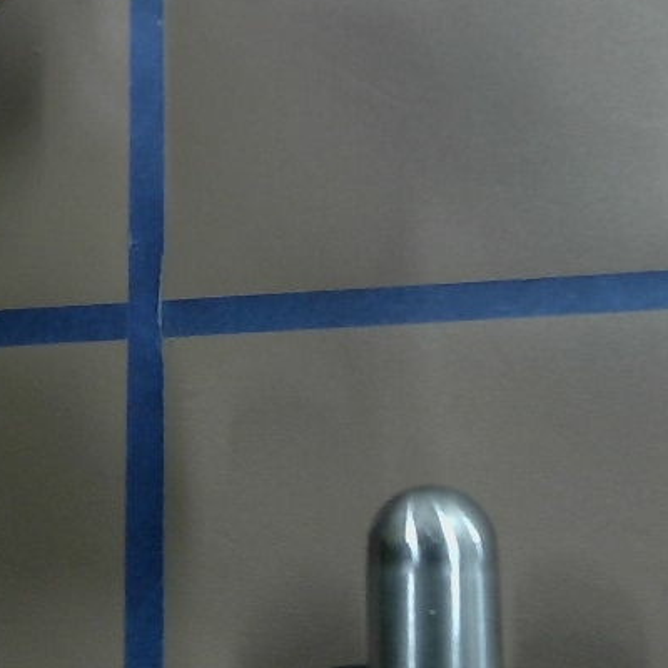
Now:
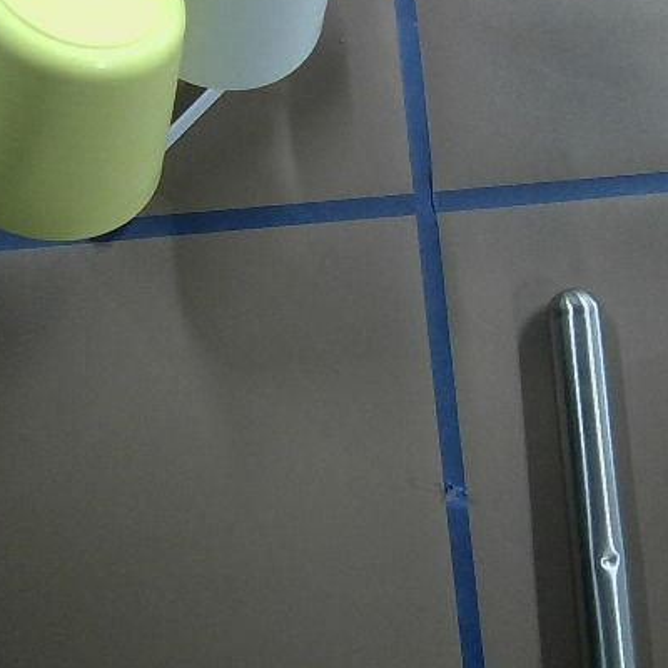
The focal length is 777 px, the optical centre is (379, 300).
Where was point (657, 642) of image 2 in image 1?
out of view
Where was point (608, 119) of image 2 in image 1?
[488, 178]
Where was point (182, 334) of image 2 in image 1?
out of view
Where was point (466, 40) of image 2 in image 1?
[243, 46]
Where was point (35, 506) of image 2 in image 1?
out of view
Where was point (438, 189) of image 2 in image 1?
[169, 297]
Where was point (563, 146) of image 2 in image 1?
[401, 225]
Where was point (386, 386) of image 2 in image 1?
[40, 655]
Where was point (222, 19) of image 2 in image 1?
out of view
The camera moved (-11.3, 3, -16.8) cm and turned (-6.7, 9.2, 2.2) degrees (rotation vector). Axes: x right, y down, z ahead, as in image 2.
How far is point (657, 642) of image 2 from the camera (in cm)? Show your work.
Match in image 1: out of view, so can't triangulate
Depth ≈ 35.4 cm
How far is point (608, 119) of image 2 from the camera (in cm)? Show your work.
Match in image 1: (488, 178)
Lens distortion: small
With the camera's turn undone = (488, 178) rotated by (6.7, -9.2, -2.2) degrees = (357, 82)
Parallax in x = 357 - 608 = -251 px
Pixels from centre = 357 - 379 = -22 px
Depth = (focal length * move right - pixels from centre * move ahead) / parallax = (777 * (-11.3) - (-22) * (-16.8)) / (-251) = (-8780.1 - 369.6) / (-251) = -9149.7 / (-251) = 36.5 cm
